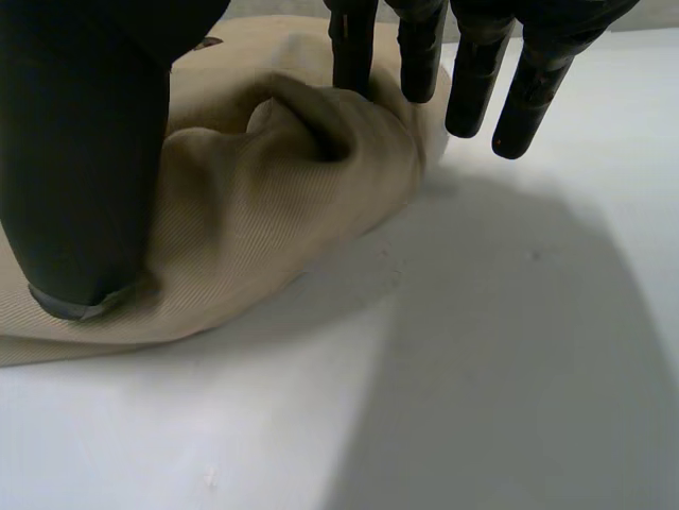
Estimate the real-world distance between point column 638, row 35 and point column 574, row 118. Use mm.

362mm

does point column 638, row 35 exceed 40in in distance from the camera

No

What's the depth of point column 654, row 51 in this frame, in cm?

39.2cm

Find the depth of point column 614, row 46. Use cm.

43.1cm

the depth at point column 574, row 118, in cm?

24.6cm

